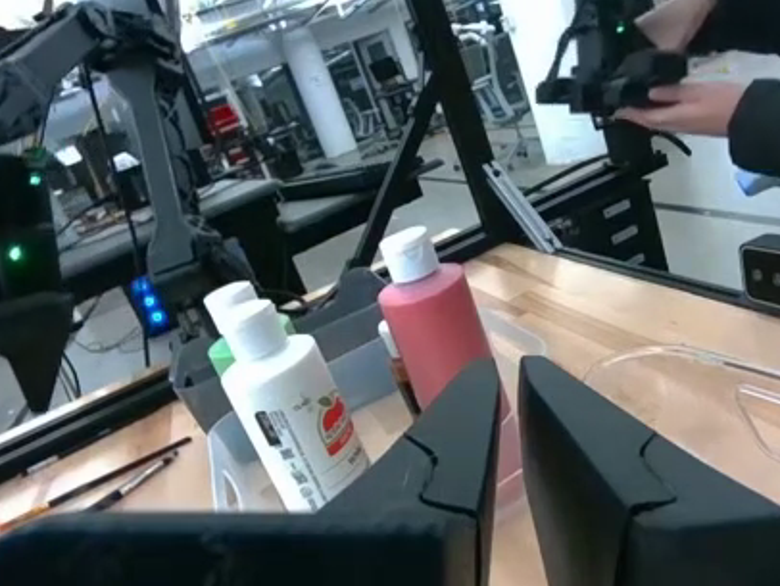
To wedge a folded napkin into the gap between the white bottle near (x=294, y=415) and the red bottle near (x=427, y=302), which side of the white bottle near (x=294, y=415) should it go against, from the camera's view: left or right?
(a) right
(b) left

a

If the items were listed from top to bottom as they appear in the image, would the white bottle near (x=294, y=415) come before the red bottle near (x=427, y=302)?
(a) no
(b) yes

a

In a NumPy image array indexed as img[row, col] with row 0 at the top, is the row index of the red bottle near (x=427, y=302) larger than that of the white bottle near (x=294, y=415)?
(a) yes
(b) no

b

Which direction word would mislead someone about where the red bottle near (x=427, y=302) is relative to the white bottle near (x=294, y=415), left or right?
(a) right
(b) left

b

